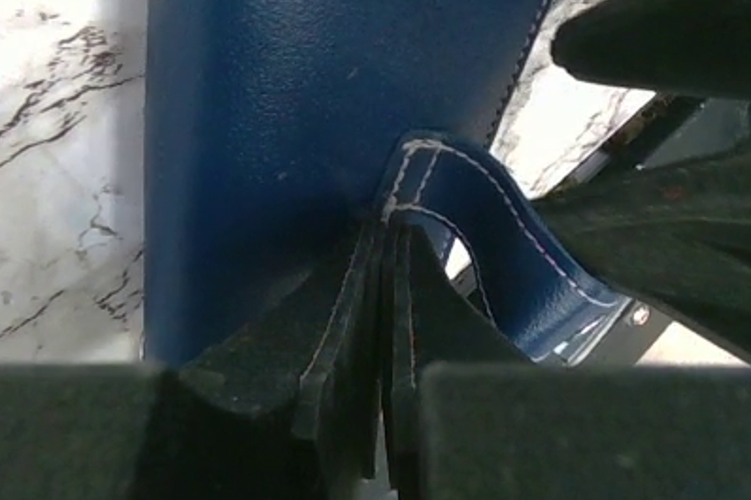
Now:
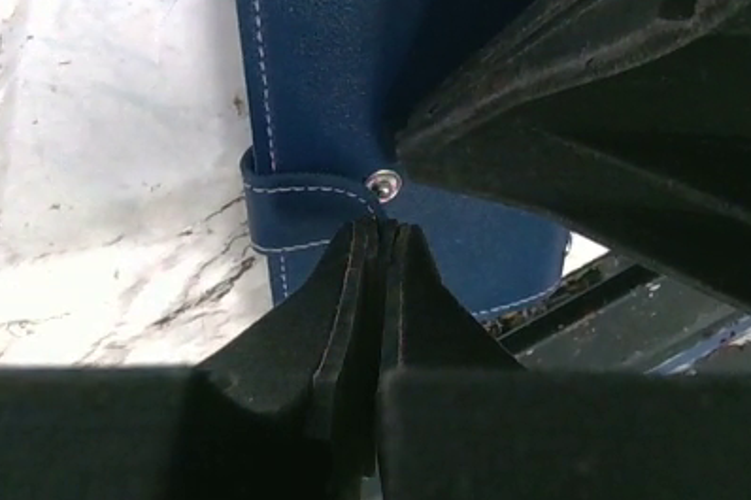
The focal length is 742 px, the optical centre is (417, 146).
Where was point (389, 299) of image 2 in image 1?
on the gripper
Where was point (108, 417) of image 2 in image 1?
on the gripper
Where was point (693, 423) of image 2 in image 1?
on the gripper
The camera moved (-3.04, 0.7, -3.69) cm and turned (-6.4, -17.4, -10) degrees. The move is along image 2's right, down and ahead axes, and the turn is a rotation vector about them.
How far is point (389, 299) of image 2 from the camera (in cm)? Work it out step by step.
Match in image 1: it moves with the camera, so can't triangulate
Depth ≈ 10.1 cm
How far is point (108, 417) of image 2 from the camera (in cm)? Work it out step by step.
Match in image 1: it moves with the camera, so can't triangulate
Depth ≈ 3.2 cm
